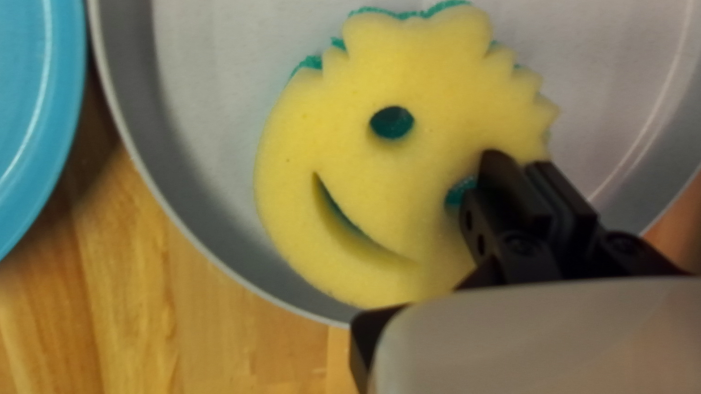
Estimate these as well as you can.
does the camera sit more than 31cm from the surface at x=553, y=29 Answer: no
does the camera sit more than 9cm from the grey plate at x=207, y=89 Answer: yes
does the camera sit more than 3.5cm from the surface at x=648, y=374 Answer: yes
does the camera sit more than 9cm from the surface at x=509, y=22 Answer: yes
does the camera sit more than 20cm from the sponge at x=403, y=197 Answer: no
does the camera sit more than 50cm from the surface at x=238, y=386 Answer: no
